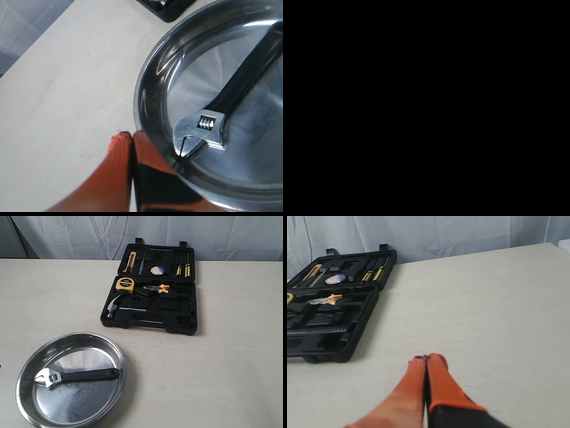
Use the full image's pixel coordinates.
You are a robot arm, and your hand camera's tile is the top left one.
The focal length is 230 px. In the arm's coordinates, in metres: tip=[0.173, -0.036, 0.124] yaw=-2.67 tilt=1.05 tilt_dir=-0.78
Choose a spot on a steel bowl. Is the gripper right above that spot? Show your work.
Steel bowl: pixel (144, 88)
Spot straight below the gripper: (205, 197)
Gap right in the image ≈ -0.041 m
Gap up in the image ≈ 0.118 m
Image right, in the arm's axes = (cos(yaw), sin(yaw)) = (cos(-2.67), sin(-2.67)) = (-0.891, -0.454)
Image up, in the arm's axes = (-sin(yaw), cos(yaw)) = (0.454, -0.891)
Move = gap right · image right + gap up · image up = -0.041 · (-0.891, -0.454) + 0.118 · (0.454, -0.891) = (0.090, -0.087) m
Goal = tip + move = (0.173, -0.036) + (0.090, -0.087) = (0.263, -0.123) m
Length of the move = √(0.090² + (-0.087)²) = 0.125 m
Lined up (within 0.02 m)? 0.125 ≥ 0.02, so no
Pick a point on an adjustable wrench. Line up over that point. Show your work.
Adjustable wrench: pixel (225, 111)
Spot straight below the gripper: (205, 197)
Gap right in the image ≈ 0.037 m
Gap up in the image ≈ 0.078 m
Image right, in the arm's axes = (cos(yaw), sin(yaw)) = (cos(-2.67), sin(-2.67)) = (-0.891, -0.454)
Image up, in the arm's axes = (-sin(yaw), cos(yaw)) = (0.454, -0.891)
Move = gap right · image right + gap up · image up = 0.037 · (-0.891, -0.454) + 0.078 · (0.454, -0.891) = (0.002, -0.086) m
Goal = tip + move = (0.173, -0.036) + (0.002, -0.086) = (0.175, -0.122) m
Length of the move = √(0.002² + (-0.086)²) = 0.086 m
Lined up before the move (within 0.02 m)? 0.086 ≥ 0.02, so no
